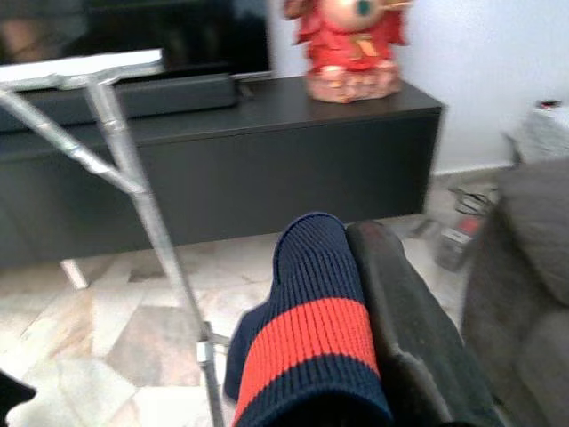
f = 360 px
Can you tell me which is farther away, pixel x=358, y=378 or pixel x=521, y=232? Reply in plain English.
Looks like pixel x=521, y=232.
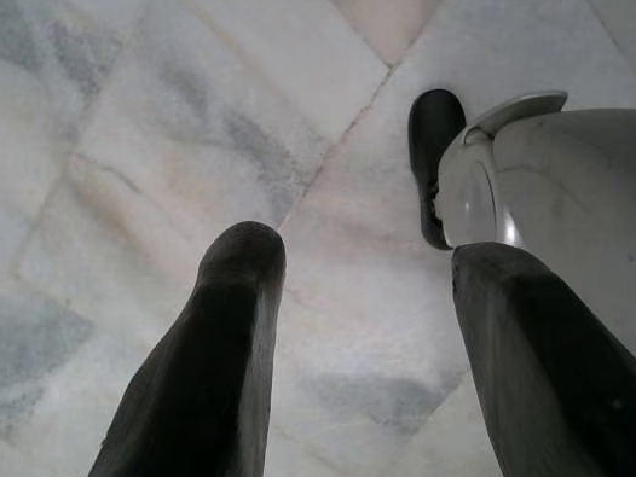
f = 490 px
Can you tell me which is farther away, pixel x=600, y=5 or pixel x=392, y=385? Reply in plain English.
Looks like pixel x=392, y=385.
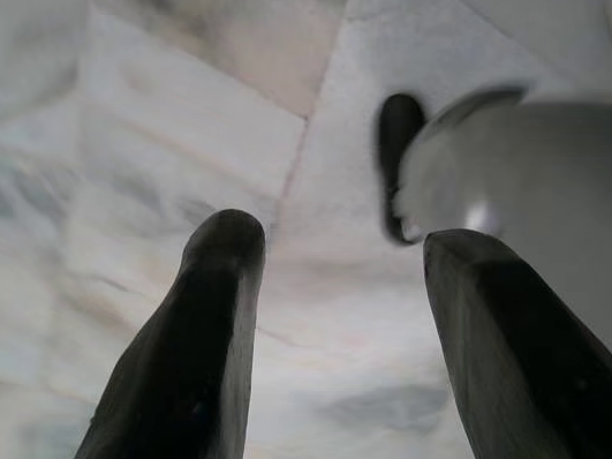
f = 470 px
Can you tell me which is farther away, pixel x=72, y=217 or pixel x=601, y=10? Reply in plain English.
Looks like pixel x=72, y=217.
